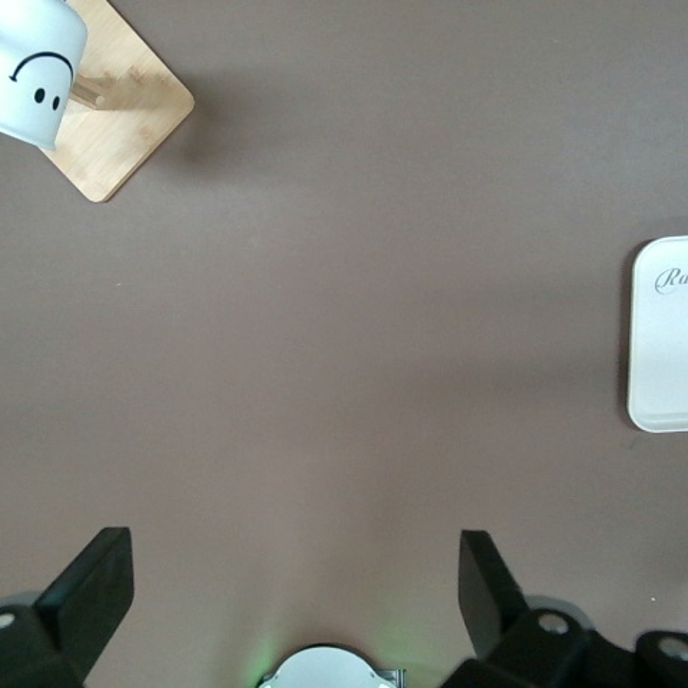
Can you tell me the distance from the gripper's fingers to the white cup?
[a] 0.332 metres
[b] 0.495 metres

a

